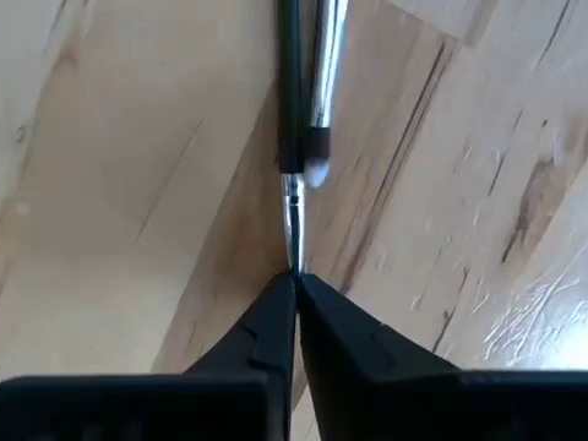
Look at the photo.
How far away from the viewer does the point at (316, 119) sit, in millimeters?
Around 96mm.
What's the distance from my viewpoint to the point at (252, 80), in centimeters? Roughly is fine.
The camera is 9cm from the point at (252, 80).
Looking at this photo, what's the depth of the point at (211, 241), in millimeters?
It's 102mm away.
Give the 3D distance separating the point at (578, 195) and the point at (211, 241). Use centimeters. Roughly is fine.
My estimate is 10cm.
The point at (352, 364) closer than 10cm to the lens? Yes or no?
Yes
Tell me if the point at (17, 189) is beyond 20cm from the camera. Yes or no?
No
